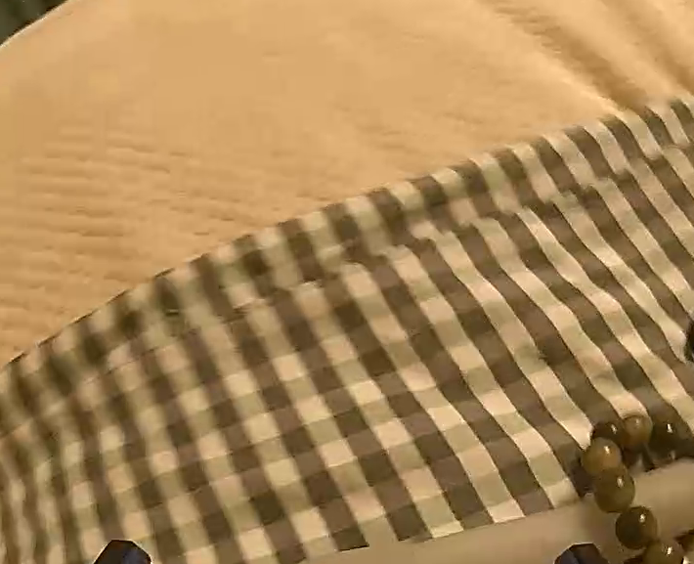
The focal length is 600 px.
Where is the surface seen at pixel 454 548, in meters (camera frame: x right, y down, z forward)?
(0.029, 0.070, 0.146)

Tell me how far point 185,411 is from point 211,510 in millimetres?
39

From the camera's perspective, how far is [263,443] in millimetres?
188

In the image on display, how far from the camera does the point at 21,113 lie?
29.6cm

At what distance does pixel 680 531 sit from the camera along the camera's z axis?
13.9cm

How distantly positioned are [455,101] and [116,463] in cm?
21.3

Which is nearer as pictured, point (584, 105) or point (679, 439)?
point (679, 439)

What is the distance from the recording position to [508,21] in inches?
12.36

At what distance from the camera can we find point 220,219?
0.810 feet

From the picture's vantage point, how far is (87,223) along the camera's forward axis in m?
0.255

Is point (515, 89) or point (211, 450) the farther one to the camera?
point (515, 89)

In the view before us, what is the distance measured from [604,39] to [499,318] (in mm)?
200

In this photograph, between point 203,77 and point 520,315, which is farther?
point 203,77

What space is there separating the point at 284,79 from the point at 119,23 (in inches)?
5.16

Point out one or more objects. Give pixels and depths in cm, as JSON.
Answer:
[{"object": "cream ribbed blanket", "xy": [276, 91], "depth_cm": 28.4}, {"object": "white cylinder", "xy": [501, 551], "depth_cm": 14.2}, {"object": "checked cloth", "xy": [276, 406], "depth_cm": 19.5}]

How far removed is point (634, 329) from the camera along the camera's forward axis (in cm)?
19.1

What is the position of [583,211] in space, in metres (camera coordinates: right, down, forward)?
(0.091, -0.030, 0.223)

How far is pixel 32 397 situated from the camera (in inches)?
8.49
